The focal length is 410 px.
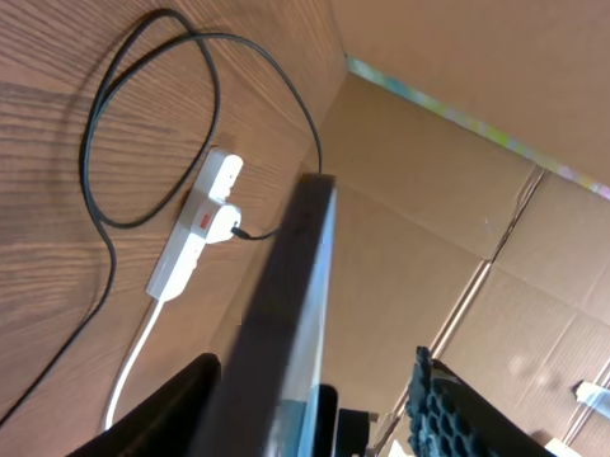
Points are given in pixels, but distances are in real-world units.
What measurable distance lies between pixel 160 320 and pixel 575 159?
73.2 centimetres

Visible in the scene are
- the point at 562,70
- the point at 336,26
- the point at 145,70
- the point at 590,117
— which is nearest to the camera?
the point at 145,70

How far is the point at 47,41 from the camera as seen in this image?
9.93 inches

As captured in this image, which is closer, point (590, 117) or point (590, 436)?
point (590, 117)

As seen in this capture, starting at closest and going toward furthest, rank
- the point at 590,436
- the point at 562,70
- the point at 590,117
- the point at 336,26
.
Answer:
1. the point at 562,70
2. the point at 590,117
3. the point at 336,26
4. the point at 590,436

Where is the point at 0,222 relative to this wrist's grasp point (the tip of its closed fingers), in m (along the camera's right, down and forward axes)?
(-0.209, -0.038, 0.191)

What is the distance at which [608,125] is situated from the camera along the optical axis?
0.52 metres

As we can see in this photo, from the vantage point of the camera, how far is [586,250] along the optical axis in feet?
2.56

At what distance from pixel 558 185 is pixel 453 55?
1.316ft

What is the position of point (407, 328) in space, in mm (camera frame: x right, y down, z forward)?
(216, 210, 861)

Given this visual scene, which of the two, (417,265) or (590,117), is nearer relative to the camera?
(590,117)

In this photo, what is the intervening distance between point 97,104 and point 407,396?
80.5cm

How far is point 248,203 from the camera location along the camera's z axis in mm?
705

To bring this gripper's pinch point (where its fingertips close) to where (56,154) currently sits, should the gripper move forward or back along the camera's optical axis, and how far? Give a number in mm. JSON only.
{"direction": "forward", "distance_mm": 203}

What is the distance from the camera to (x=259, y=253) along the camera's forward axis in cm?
91.5

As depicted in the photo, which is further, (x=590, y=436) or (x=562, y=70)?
(x=590, y=436)

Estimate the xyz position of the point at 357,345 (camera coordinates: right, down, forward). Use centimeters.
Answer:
(11.5, 25.3, 88.4)

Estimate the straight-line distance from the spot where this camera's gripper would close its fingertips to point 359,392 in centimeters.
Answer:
86.3

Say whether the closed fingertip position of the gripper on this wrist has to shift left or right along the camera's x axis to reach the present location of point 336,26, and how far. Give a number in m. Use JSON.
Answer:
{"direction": "right", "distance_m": 0.047}

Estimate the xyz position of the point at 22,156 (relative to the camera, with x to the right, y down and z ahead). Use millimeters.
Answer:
(-184, -47, 276)

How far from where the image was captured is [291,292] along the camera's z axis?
80 mm

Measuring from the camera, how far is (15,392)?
0.39 m

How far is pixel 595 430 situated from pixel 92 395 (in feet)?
2.96

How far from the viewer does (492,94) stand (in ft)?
2.05

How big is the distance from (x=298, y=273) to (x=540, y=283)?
0.87m

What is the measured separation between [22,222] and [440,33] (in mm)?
502

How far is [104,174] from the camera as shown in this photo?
35.4 centimetres
